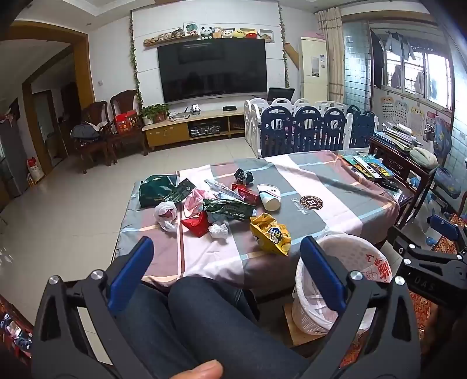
Q1. Seen from the camera, is the motion right or left when the hand shifts sideways from where the tipped white cup is to where the red wrapper located at (197,224) is?
A1. Left.

Q2. Which direction would be a mistaken instruction for sliding from the tipped white cup over to the red wrapper located at (197,224) in this image, left or right?
A2. Right.

Q3. Suppose the photo fades out column by column, beginning on the left. Is the dark green bag located at (154,191) gone before the middle of the picture?
A3. Yes.

Q4. If this photo were cropped to just its left half, would most of the dark green bag located at (154,191) survive the crop?
A4. Yes.

